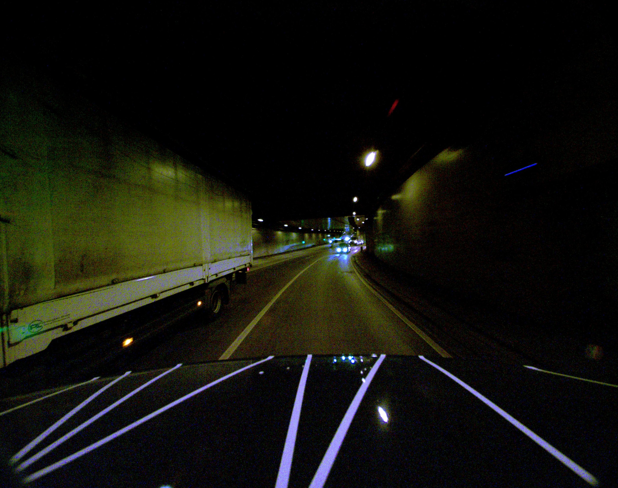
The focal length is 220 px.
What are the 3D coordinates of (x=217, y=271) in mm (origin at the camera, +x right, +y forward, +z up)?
(-1843, 4304, -505)

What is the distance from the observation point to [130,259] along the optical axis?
2.37 meters

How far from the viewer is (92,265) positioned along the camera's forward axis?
77.9 inches

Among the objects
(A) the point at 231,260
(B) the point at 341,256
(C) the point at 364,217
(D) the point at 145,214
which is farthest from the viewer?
(C) the point at 364,217

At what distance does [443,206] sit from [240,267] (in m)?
5.88

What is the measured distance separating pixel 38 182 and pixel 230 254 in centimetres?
350

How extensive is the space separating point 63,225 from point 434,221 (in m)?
7.71

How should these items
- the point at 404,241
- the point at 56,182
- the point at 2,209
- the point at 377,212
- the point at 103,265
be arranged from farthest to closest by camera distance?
the point at 377,212 → the point at 404,241 → the point at 103,265 → the point at 56,182 → the point at 2,209

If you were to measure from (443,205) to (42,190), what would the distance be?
24.4 feet

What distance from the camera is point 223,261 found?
4644 mm

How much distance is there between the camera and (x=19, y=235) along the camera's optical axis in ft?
4.93

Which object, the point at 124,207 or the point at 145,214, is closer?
the point at 124,207

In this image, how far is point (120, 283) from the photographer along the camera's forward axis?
225 cm

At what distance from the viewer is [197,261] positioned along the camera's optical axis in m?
3.64

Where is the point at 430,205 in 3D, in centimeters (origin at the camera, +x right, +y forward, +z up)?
(388, 703, 134)

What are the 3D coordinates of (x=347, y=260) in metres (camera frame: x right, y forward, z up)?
(3.58, 20.92, -1.34)

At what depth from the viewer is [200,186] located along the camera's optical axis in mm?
3885

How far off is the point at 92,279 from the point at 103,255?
9.5 inches

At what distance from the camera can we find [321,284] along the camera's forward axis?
30.5ft

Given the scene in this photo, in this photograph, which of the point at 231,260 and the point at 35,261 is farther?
the point at 231,260

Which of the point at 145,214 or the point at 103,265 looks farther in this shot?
the point at 145,214

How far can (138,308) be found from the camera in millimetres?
2461

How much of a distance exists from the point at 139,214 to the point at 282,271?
11601 millimetres
